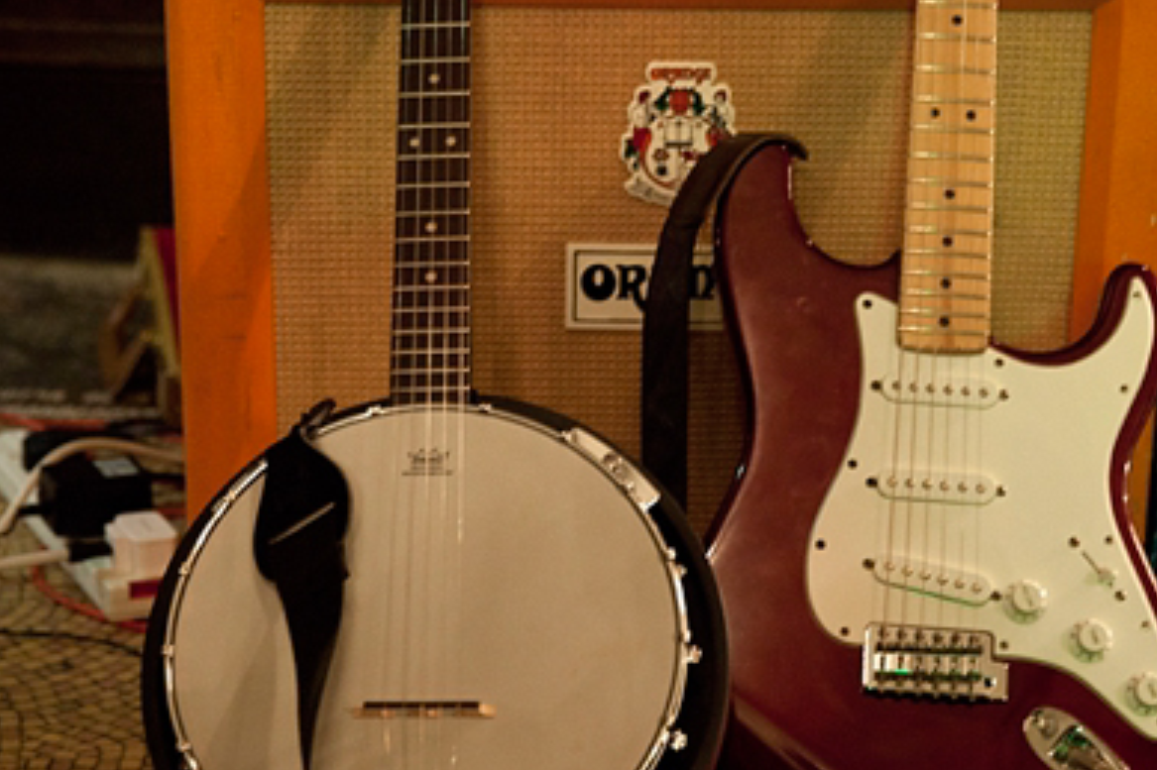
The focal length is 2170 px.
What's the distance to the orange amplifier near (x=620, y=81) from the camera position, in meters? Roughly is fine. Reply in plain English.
The z-distance from the camera to the orange amplifier near (x=620, y=81) is 1.35 meters.
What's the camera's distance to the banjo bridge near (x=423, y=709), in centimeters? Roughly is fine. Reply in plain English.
The distance from the camera to the banjo bridge near (x=423, y=709) is 115 centimeters.
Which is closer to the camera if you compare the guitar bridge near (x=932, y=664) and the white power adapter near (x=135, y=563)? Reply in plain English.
Looking at the guitar bridge near (x=932, y=664) and the white power adapter near (x=135, y=563), what sits nearer the lens is the guitar bridge.
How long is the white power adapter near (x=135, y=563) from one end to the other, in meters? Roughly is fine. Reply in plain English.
End to end, the white power adapter near (x=135, y=563) spans about 0.08 meters.
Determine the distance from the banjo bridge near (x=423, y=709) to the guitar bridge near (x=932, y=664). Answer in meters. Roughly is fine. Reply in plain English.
Going straight from the banjo bridge near (x=423, y=709) to the guitar bridge near (x=932, y=664) covers 0.29 meters.
